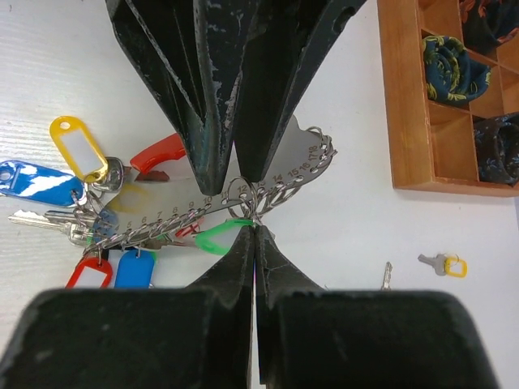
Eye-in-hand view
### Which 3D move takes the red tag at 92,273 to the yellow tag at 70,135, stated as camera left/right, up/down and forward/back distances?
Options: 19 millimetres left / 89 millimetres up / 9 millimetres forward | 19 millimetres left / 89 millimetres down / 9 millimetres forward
19 millimetres left / 89 millimetres up / 9 millimetres forward

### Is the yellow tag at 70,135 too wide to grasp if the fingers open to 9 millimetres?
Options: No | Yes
Yes

